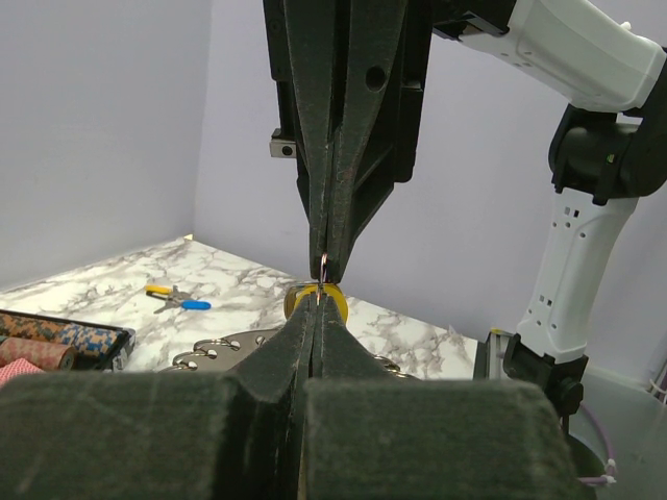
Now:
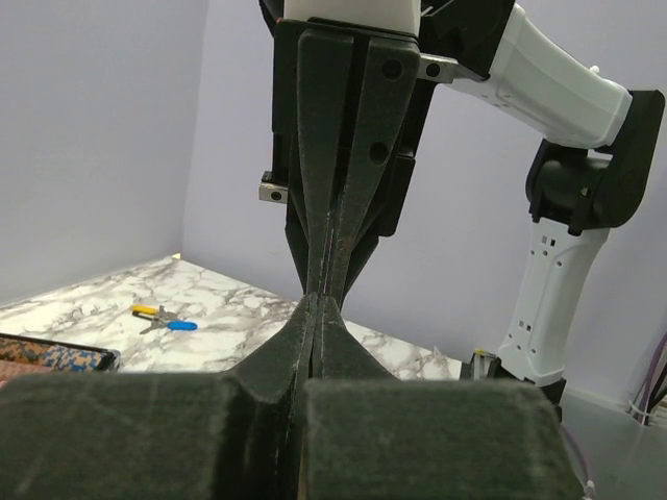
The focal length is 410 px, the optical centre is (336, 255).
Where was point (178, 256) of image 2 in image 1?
[190, 237]
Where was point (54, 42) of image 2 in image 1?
[59, 16]
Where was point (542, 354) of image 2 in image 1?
[563, 330]
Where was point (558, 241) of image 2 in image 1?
[581, 211]
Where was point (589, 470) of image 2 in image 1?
[609, 449]
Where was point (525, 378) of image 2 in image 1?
[545, 354]
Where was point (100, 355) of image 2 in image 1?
[115, 333]
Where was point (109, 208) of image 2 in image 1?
[121, 189]
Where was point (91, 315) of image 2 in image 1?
[105, 294]
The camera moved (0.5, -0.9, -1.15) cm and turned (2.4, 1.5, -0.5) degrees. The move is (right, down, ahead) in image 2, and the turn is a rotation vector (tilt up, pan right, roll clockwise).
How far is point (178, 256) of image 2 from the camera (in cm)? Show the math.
In image 1: (190, 237)
Lens distortion: small
Without the rotation = (190, 237) rotated by (-2.4, -1.5, 0.5) degrees = (178, 253)
Disparity in y = 253 - 256 = -3 px, too small to triangulate
Estimated depth ≈ 101.9 cm
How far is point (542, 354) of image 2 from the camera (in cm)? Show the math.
In image 1: (563, 330)
Lens distortion: small
Without the rotation = (563, 330) rotated by (-2.4, -1.5, 0.5) degrees = (550, 349)
Disparity in x = 550 - 542 = 8 px, too small to triangulate
Estimated depth ≈ 46.2 cm
